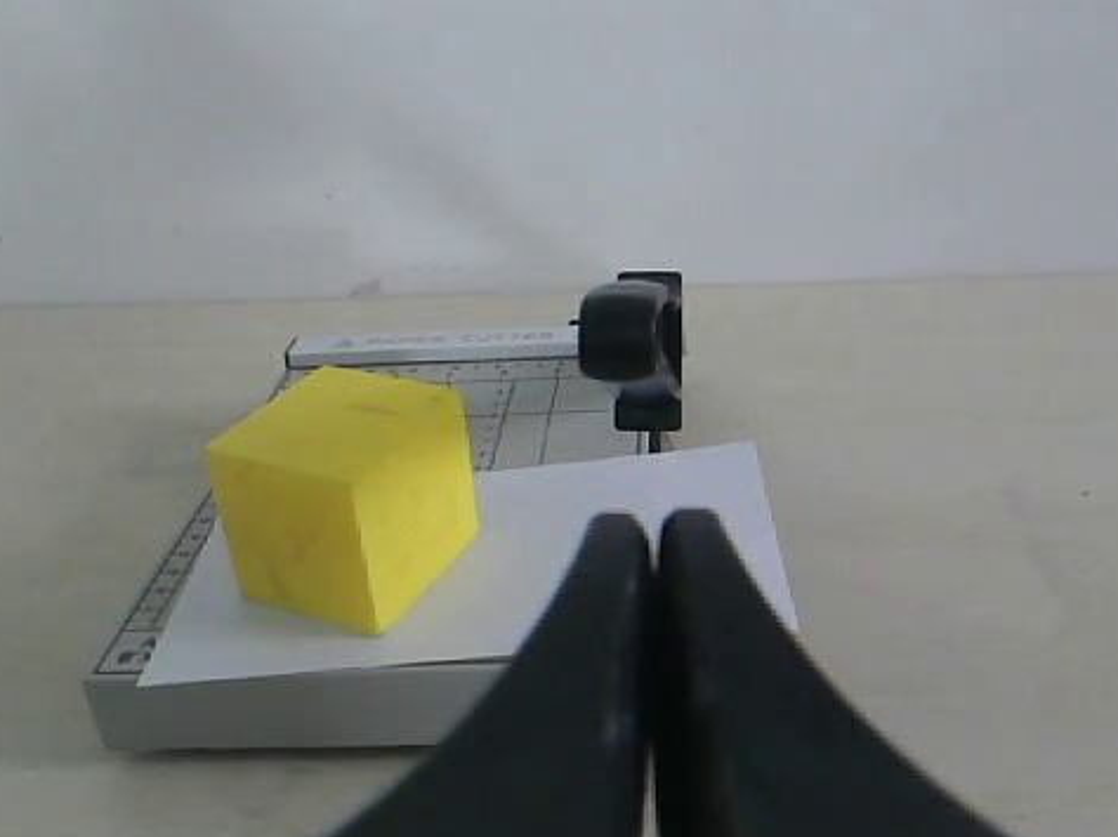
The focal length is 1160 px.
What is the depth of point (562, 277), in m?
0.704
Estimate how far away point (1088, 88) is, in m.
0.634
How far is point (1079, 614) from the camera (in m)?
0.426
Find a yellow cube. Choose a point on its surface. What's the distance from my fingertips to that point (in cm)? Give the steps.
Where the fingertips would meet: at (654, 592), depth ≈ 12.0 cm
Yellow cube: at (345, 479), depth ≈ 36.2 cm
Forward = object depth − fingertip depth = 36.2 − 12.0 = 24.2 cm
Right of the fingertips ≈ -9.7 cm
Down from the fingertips ≈ 2.9 cm
Straight-line distance = √(forward² + right² + down²) = √(24.2² + (-9.7)² + 2.9²) = 26.2 cm
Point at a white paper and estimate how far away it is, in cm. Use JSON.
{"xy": [487, 602], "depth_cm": 39.5}
